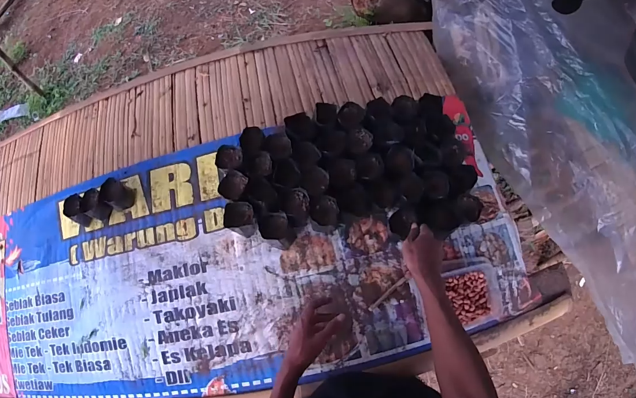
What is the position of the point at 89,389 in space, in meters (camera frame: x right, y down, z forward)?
(-0.556, 0.451, 0.632)

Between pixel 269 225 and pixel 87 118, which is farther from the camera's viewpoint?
pixel 87 118

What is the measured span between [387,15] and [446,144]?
1.841 ft

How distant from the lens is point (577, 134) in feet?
2.616

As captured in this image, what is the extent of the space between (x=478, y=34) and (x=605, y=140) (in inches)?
18.17

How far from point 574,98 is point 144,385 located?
128.0 centimetres

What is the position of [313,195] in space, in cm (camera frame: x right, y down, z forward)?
(-0.9, -0.6, 69.8)

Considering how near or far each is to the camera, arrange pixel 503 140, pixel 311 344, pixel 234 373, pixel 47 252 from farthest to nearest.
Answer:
pixel 503 140, pixel 47 252, pixel 234 373, pixel 311 344

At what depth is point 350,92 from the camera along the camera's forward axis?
2.806ft

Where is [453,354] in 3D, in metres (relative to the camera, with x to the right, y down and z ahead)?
(0.187, 0.216, 0.435)

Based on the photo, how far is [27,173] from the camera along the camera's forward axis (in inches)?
33.32

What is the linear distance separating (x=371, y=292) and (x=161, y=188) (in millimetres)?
533

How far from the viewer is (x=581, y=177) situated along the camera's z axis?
2.716 feet

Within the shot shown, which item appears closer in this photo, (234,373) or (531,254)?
(234,373)

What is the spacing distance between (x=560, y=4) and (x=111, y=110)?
1.115m

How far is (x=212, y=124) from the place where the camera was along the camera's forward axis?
845 millimetres

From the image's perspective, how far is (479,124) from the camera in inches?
40.10

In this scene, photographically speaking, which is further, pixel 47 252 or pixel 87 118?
pixel 87 118

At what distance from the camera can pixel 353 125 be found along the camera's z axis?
76.1 centimetres

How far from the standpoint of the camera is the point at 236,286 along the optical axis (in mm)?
706

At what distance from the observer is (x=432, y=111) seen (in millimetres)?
758

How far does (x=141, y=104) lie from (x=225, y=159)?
0.388 meters

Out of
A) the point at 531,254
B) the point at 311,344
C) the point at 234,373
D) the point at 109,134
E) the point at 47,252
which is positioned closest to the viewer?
the point at 311,344
